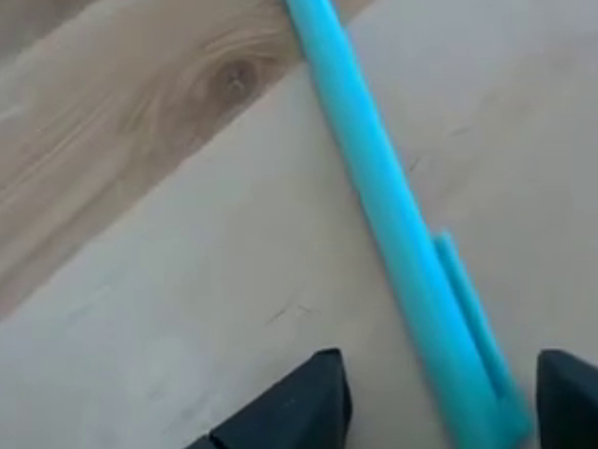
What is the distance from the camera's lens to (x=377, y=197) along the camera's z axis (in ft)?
0.327

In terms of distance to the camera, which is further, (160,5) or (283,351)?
(160,5)

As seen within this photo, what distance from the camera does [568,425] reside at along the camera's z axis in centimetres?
8.5

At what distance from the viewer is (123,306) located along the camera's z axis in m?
0.100

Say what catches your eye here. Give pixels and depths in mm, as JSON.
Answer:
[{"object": "teal pen", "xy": [373, 185], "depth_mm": 100}]

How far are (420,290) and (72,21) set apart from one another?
0.081 metres

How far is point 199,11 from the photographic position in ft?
0.415

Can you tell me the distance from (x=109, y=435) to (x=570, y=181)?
7.9 centimetres

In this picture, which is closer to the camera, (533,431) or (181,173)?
(533,431)

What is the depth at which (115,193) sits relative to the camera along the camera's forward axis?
109mm

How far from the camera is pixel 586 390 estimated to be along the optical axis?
82mm

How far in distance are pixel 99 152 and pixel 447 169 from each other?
57 mm

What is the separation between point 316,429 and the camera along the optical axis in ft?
0.262

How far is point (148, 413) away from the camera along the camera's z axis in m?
0.093

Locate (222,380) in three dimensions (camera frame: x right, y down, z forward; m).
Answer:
(-0.011, 0.022, 0.094)

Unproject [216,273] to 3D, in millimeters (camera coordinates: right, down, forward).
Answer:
(-12, 7, 100)

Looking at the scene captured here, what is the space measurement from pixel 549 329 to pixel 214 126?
0.062 metres
